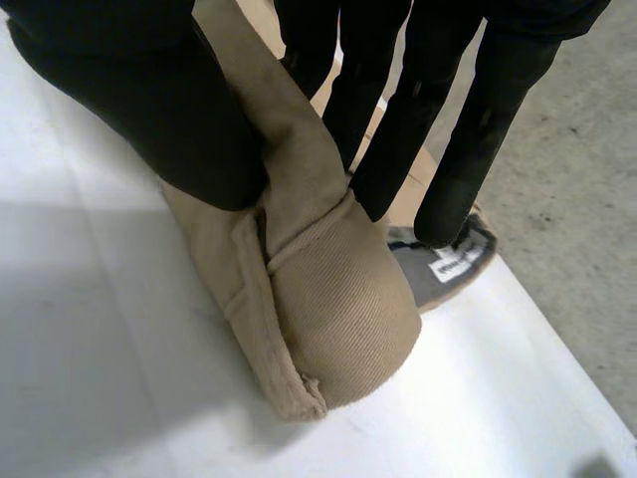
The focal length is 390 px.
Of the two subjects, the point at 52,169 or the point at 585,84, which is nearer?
the point at 52,169

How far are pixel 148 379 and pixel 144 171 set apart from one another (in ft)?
0.252

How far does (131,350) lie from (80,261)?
0.096 ft

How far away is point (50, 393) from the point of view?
0.088m

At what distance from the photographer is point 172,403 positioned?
10.6cm

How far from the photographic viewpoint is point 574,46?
50.0 centimetres

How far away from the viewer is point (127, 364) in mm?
103

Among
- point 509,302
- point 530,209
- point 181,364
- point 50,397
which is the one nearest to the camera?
point 50,397

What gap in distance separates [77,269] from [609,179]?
1.887ft

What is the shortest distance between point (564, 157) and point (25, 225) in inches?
22.83

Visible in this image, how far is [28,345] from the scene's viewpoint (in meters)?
0.090

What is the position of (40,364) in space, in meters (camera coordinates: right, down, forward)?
(-0.063, 0.030, 0.090)

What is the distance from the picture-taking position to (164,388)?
0.106 m

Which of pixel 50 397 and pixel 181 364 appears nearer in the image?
pixel 50 397

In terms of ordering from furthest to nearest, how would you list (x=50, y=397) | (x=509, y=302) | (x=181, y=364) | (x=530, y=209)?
(x=530, y=209) → (x=509, y=302) → (x=181, y=364) → (x=50, y=397)

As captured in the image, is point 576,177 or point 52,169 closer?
point 52,169

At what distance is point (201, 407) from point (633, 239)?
0.550 metres

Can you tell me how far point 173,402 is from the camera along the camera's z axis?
10.6cm

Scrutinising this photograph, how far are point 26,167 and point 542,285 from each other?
57.4 cm

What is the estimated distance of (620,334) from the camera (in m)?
0.476

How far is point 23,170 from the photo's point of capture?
115mm

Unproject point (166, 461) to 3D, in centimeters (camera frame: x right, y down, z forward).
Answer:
(-3.7, 5.6, 9.7)

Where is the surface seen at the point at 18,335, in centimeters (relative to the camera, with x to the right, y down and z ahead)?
(-6.9, 2.3, 9.0)
